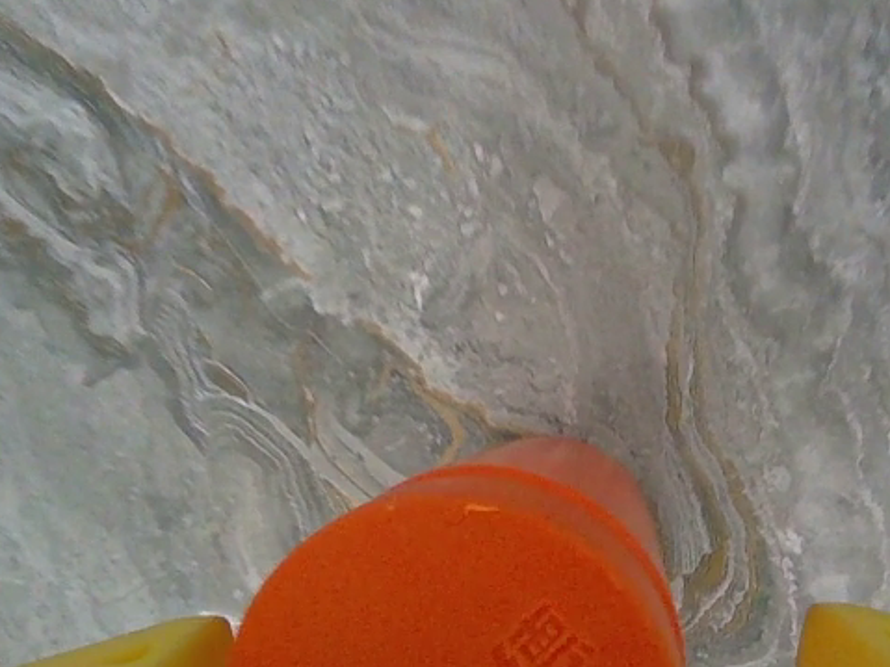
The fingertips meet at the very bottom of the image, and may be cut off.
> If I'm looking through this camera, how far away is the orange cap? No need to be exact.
0.08 m.
